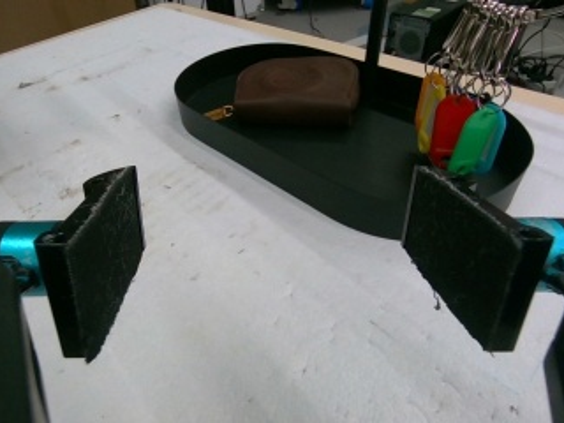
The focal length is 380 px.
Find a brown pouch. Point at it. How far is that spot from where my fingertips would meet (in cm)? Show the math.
Where the fingertips would meet: pixel (273, 233), depth ≈ 11.2 cm
Brown pouch: pixel (298, 92), depth ≈ 31.9 cm
Forward = object depth - fingertip depth = 31.9 - 11.2 = 20.7 cm
Right of the fingertips ≈ 3.8 cm
Down from the fingertips ≈ -10.5 cm
Distance = √(forward² + right² + down²) = √(20.7² + 3.8² + (-10.5)²) = 23.5 cm
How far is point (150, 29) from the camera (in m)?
0.576
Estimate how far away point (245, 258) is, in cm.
22.9
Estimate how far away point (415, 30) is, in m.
1.388
